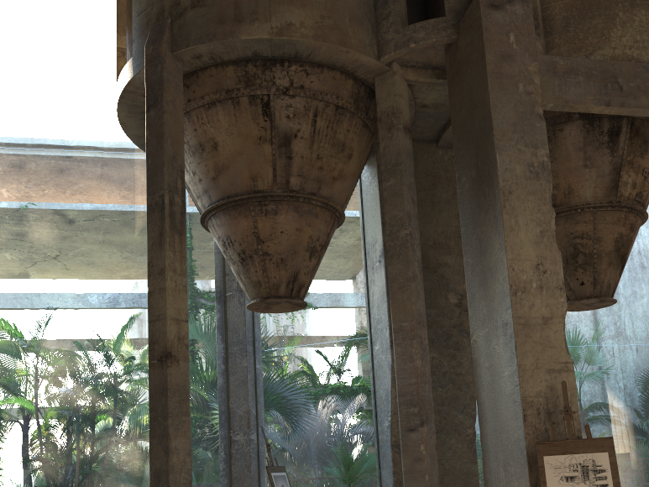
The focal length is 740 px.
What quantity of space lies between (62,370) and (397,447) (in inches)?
1283

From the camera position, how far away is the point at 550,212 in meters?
7.82

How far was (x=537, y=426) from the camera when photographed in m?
7.03

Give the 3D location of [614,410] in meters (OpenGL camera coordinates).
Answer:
(20.78, -11.83, -51.09)

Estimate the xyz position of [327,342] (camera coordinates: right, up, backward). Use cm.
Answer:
(24, -720, -5311)

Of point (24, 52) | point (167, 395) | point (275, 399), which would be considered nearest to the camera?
point (167, 395)

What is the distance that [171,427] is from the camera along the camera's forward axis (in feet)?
25.2

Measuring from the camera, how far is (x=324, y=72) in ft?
31.2

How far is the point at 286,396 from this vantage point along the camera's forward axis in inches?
1667

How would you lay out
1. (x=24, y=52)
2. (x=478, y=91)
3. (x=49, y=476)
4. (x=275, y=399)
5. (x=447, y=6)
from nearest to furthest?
(x=478, y=91), (x=447, y=6), (x=24, y=52), (x=49, y=476), (x=275, y=399)

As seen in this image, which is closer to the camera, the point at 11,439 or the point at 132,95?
the point at 132,95

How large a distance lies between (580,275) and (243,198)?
16.4 ft

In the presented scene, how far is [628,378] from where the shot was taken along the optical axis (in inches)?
2079

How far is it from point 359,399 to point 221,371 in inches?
435

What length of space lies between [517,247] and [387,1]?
378 cm

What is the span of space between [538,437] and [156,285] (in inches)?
172

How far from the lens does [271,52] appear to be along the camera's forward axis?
9.19 m

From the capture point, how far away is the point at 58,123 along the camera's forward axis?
2612cm

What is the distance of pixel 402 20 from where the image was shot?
9421mm

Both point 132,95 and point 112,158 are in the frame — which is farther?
point 112,158

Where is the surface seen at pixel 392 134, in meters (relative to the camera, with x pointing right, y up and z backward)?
(0.85, 1.34, -9.45)

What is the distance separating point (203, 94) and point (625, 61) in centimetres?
539

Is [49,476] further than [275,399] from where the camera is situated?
No
